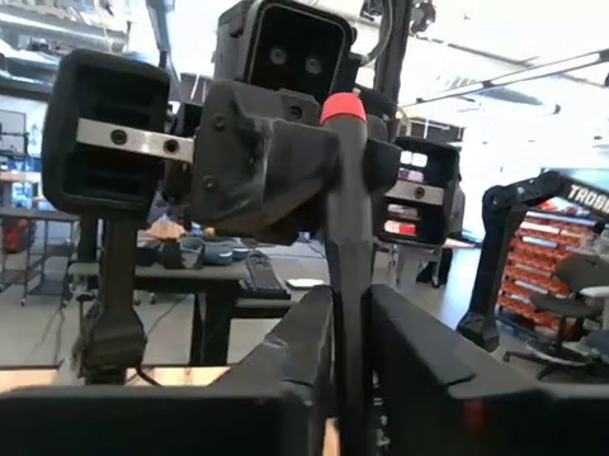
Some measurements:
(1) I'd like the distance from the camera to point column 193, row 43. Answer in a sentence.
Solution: Point column 193, row 43 has a depth from the camera of 14.1 ft.
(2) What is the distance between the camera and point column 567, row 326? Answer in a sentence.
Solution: In this image, the depth of point column 567, row 326 is roughly 9.9 ft.
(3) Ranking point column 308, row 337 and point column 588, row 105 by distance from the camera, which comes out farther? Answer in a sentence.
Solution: Between point column 308, row 337 and point column 588, row 105, the object deeper in the scene is point column 588, row 105.
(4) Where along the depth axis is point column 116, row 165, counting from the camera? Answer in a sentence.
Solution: The estimated depth of point column 116, row 165 from the camera is 0.6 ft.
